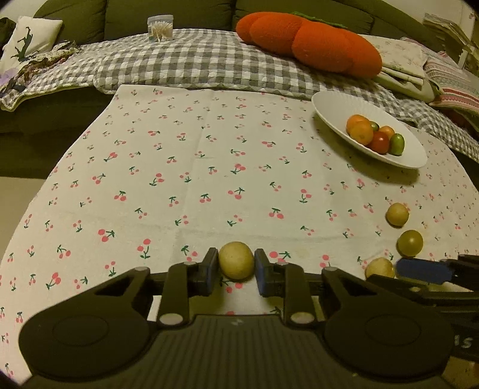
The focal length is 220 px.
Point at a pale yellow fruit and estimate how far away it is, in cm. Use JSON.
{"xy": [236, 260], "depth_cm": 14.0}
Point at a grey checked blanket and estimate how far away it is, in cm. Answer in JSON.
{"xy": [186, 62], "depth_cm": 35.3}
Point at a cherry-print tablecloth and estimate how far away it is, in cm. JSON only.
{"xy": [179, 167], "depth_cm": 23.3}
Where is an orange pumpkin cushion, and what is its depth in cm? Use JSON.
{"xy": [314, 45], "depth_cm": 32.5}
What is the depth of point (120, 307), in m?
0.061
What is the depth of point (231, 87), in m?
0.365
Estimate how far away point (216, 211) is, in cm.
20.1
